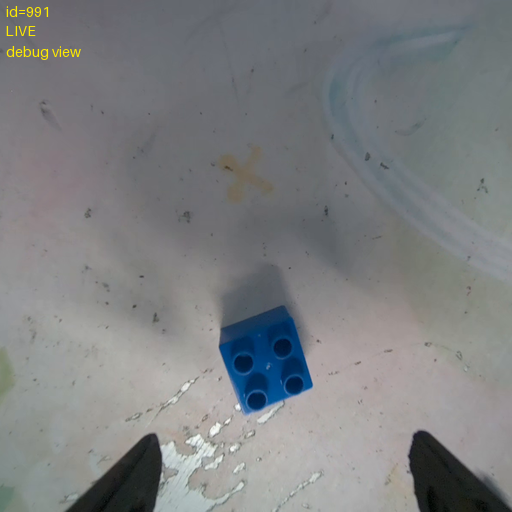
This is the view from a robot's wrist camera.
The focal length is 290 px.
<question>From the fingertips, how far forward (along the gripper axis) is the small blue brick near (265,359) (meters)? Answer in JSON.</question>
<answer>{"answer_m": 0.029}</answer>
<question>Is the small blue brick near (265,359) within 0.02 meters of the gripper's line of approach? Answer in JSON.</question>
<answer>{"answer": true}</answer>
